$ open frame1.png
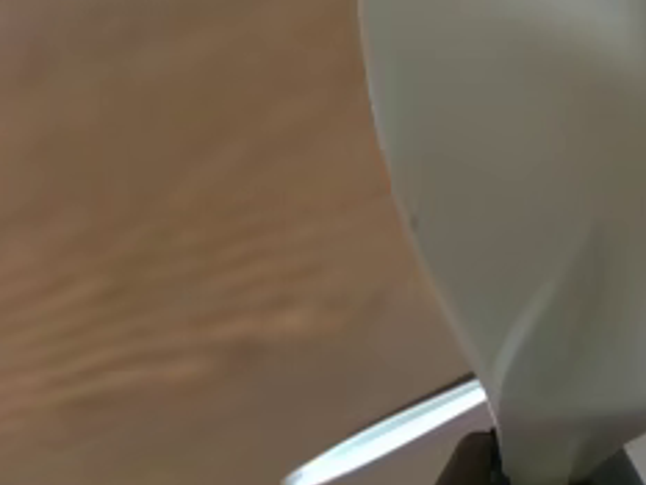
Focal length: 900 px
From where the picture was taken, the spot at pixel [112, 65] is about 42.2 centimeters away.
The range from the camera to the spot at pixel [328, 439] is 38.5 centimeters.
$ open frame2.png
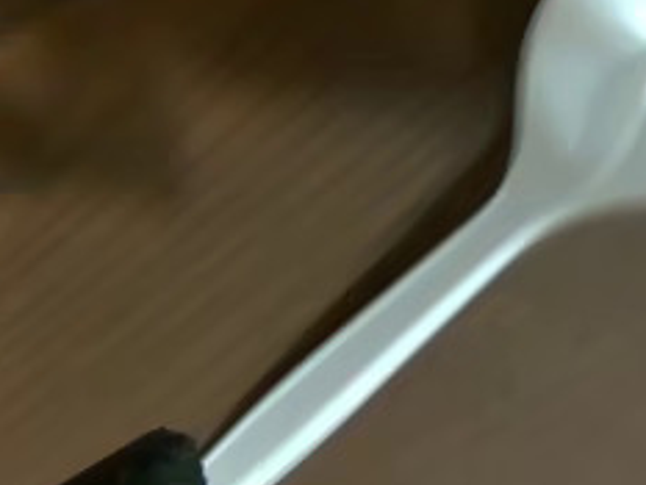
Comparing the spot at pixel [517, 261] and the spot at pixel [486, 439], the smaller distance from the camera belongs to the spot at pixel [517, 261].
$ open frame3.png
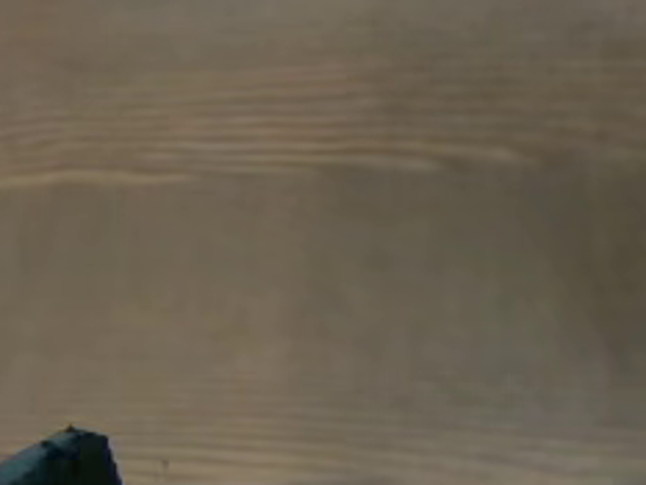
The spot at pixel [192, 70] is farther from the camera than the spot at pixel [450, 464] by 15.2 centimeters.
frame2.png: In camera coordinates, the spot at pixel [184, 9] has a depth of 11.1 centimeters.
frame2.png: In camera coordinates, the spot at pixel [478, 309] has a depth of 13.1 centimeters.
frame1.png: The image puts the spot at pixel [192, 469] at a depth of 40.7 centimeters.
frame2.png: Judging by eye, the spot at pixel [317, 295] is 13.4 centimeters from the camera.
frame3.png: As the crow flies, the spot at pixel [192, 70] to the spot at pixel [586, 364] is 33.3 centimeters.
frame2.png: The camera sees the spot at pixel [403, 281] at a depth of 13.0 centimeters.
